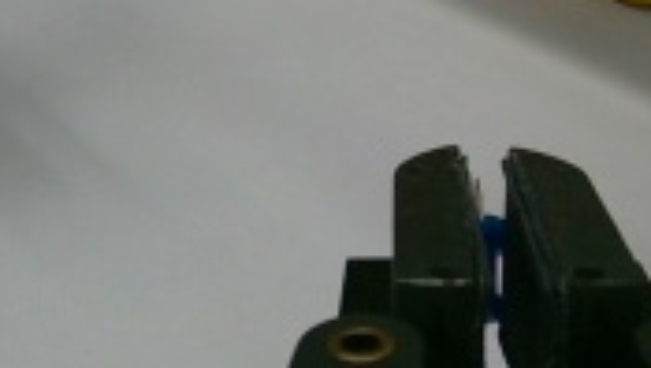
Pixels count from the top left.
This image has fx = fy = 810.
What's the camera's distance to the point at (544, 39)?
about 33.4 centimeters

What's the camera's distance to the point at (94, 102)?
about 35.7 centimeters

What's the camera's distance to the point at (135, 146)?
about 33.3 centimeters

